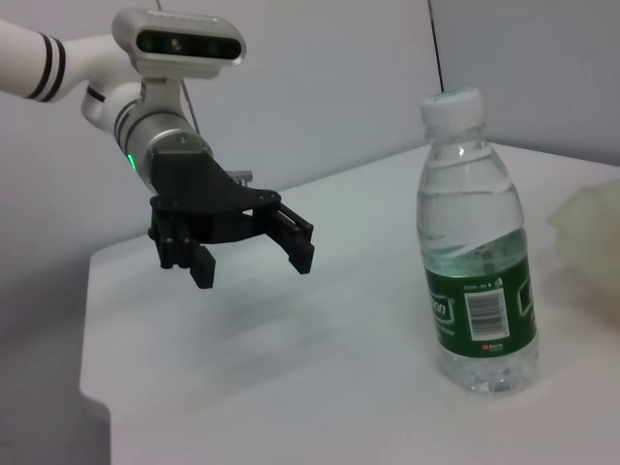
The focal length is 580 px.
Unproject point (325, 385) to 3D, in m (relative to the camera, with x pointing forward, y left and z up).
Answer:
(0.394, -0.006, -0.101)

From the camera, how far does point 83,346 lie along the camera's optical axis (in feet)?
1.777

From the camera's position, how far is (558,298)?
0.428m

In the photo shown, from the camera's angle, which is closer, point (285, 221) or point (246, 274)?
point (285, 221)

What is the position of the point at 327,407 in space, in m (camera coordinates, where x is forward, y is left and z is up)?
(0.371, -0.007, -0.110)

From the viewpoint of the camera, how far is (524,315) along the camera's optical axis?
331 millimetres

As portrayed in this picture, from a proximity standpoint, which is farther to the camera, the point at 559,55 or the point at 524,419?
the point at 559,55

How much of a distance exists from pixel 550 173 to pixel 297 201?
32.4cm

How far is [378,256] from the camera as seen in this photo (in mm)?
572

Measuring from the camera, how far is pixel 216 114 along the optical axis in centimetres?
83.1

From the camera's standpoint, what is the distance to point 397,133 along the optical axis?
3.078 feet

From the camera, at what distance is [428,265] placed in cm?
33.7

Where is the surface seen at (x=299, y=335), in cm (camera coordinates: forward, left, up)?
(46.3, 1.3, -8.1)

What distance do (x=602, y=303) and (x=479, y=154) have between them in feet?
0.566

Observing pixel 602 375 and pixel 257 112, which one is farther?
pixel 257 112

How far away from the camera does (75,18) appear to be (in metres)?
0.741

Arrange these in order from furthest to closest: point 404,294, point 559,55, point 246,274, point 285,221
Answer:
1. point 559,55
2. point 246,274
3. point 404,294
4. point 285,221

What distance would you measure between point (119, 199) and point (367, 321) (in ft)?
1.609

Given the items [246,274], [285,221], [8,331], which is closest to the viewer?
[285,221]

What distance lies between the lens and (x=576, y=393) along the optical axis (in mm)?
332

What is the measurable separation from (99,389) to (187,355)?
0.231 feet

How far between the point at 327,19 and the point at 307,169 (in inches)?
8.54

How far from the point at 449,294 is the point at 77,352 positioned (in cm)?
68.9
